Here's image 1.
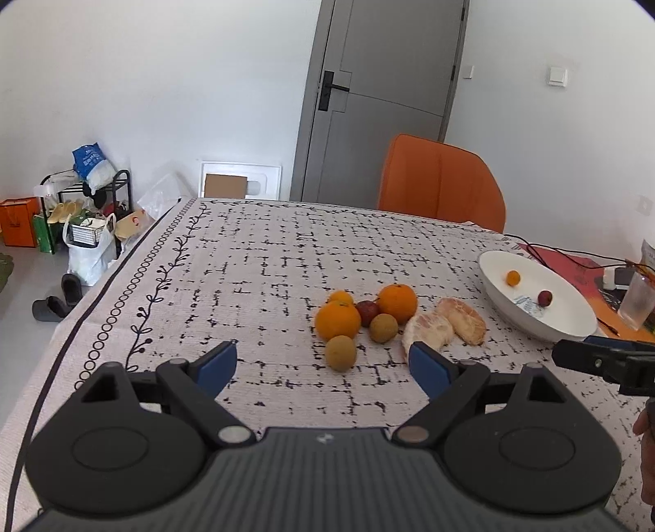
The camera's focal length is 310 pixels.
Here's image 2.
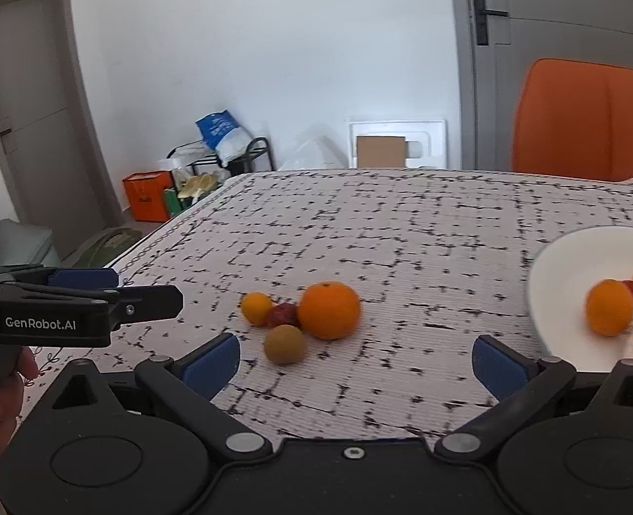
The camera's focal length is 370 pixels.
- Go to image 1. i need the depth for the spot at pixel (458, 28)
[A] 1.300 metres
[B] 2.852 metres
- A
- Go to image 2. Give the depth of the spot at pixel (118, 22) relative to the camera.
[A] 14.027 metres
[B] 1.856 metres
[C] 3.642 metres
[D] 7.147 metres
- B
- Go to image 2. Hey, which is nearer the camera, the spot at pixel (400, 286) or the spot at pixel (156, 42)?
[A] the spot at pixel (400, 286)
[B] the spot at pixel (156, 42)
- A
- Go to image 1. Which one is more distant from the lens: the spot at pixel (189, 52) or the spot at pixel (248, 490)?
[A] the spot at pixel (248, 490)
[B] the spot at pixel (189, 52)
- B
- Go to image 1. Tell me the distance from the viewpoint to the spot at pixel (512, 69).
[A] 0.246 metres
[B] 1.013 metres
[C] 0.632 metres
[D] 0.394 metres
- B
